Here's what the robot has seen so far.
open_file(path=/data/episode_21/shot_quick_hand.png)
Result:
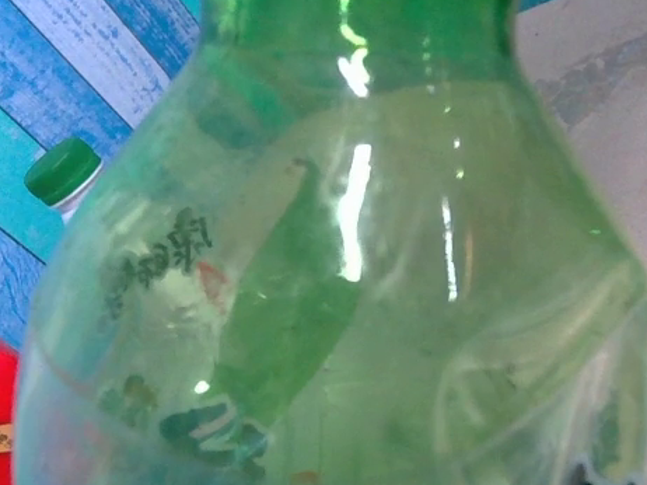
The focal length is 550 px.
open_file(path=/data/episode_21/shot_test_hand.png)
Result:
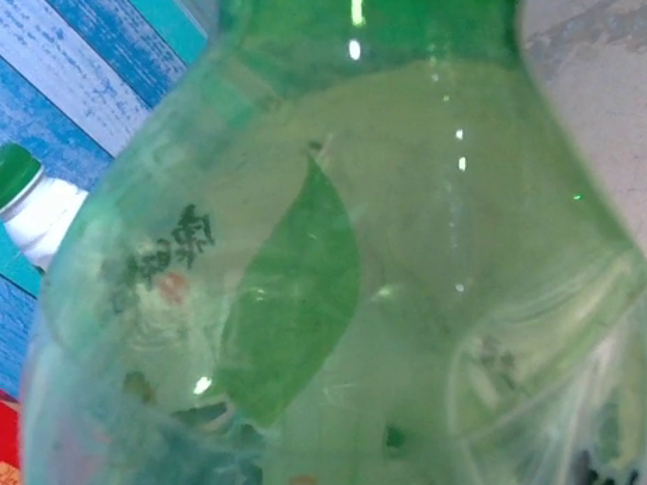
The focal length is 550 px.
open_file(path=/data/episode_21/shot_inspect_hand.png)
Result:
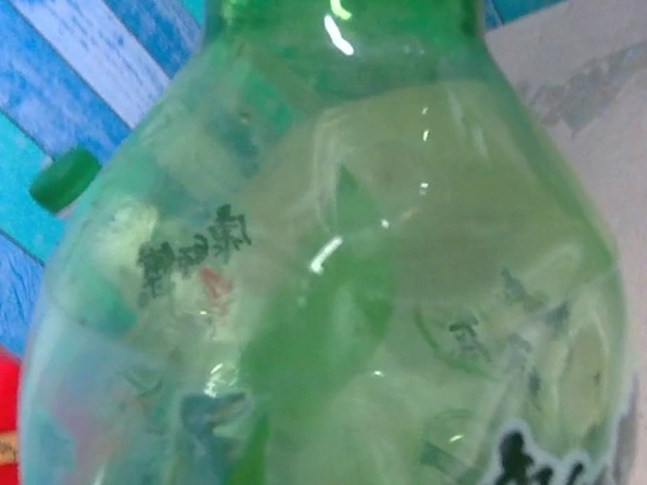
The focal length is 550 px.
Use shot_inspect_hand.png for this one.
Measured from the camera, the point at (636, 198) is 0.320 m away.
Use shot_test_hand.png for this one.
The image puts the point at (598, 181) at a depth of 0.310 m.
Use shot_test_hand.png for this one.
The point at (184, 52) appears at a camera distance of 0.780 m.
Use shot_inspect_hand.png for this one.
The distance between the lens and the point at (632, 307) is 0.270 m.
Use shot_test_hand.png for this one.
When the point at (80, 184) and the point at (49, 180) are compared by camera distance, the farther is the point at (80, 184).
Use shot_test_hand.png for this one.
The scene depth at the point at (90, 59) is 0.672 m.
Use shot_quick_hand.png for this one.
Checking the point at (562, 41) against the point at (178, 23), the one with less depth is the point at (562, 41).
